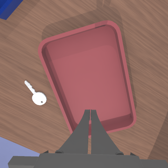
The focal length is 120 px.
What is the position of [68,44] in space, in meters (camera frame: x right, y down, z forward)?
(-0.027, -0.069, 0.207)

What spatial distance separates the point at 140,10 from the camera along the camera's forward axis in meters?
0.19

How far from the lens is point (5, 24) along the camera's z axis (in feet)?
0.67

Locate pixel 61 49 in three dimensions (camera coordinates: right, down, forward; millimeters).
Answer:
(-40, -60, 210)

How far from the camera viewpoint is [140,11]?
18.8cm

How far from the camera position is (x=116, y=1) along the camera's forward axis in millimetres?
186

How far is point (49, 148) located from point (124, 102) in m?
0.20

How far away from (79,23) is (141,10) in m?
0.10

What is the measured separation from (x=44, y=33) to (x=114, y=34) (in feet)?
0.39

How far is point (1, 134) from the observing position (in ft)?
0.91

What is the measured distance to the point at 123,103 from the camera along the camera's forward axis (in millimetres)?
237

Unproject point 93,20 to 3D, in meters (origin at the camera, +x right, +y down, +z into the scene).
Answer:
(0.016, -0.105, 0.196)

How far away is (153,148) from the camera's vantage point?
0.27 metres

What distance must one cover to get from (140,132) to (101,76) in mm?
159

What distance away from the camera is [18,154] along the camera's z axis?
1.20 metres

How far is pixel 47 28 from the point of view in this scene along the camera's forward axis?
8.02 inches
